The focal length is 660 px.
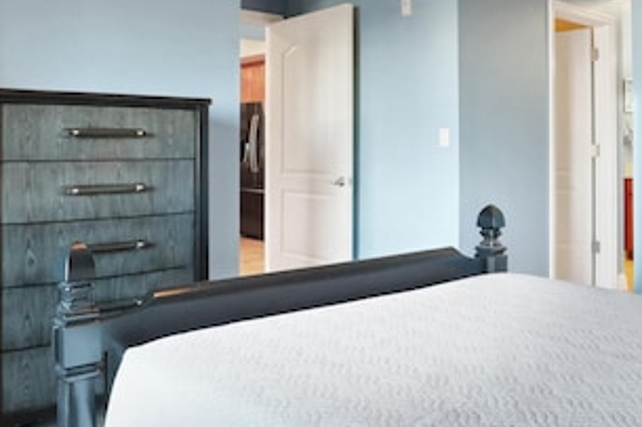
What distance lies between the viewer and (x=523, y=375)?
1.19 metres

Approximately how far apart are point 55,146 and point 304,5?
9.45 ft

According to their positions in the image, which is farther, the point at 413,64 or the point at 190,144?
the point at 413,64

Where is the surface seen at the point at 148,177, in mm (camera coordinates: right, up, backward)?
(-702, 147, -2609)

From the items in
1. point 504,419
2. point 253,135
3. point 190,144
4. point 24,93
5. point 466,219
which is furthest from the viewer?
point 253,135

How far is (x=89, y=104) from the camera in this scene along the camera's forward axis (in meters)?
2.42

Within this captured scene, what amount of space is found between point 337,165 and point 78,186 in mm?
2248

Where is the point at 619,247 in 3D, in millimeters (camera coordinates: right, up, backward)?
(2104, -220, -4940)

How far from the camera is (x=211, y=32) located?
333cm

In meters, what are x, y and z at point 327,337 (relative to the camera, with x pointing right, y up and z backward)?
(0.01, -0.24, -1.35)

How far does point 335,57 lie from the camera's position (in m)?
4.38

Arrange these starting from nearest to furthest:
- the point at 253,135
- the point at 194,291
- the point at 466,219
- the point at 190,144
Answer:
the point at 194,291 → the point at 190,144 → the point at 466,219 → the point at 253,135

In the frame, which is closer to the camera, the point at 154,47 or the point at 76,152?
the point at 76,152

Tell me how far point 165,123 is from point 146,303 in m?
1.33

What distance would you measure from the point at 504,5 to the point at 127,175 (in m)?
2.71

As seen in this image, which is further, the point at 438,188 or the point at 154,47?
the point at 438,188

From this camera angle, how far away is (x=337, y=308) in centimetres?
160

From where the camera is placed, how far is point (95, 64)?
115 inches

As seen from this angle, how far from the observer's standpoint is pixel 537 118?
14.5 ft

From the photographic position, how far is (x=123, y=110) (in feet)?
8.26

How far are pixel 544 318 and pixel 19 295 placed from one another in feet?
5.76

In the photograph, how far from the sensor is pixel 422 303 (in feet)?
5.45

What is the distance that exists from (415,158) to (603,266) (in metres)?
1.82
